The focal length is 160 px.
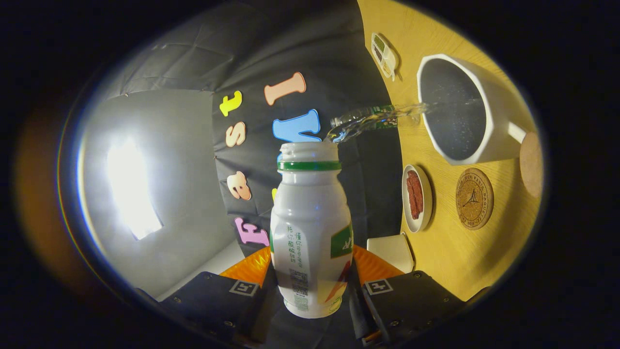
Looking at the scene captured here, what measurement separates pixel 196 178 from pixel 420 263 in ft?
5.819

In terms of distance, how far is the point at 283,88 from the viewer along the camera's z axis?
0.806 metres

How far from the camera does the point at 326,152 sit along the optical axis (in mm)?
81

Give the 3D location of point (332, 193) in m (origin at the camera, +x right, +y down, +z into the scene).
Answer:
(0.009, 0.008, 0.083)

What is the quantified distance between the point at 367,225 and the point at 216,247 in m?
1.691

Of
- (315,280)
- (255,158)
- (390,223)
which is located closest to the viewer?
(315,280)

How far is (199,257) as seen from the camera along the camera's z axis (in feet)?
3.912

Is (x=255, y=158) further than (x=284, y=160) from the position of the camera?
Yes

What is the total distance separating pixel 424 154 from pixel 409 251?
0.269 meters

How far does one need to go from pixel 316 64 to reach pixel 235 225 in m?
1.434

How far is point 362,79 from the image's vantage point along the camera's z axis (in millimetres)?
645

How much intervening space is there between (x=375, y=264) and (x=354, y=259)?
0.018 metres

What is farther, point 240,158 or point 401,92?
point 240,158

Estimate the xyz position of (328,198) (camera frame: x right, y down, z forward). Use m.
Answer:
(0.007, 0.010, 0.081)

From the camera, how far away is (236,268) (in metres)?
0.080

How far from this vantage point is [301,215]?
0.078 metres

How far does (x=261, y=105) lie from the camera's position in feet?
2.900

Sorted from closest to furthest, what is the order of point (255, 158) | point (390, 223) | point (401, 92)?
1. point (401, 92)
2. point (390, 223)
3. point (255, 158)

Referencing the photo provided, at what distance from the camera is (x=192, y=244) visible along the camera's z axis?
1.160 m

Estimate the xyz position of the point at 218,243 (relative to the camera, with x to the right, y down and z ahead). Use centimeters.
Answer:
(-111.9, 82.8, 146.5)

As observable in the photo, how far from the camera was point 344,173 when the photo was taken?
72.1 cm

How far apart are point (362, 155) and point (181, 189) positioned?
1573mm

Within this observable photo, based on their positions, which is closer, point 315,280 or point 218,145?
point 315,280
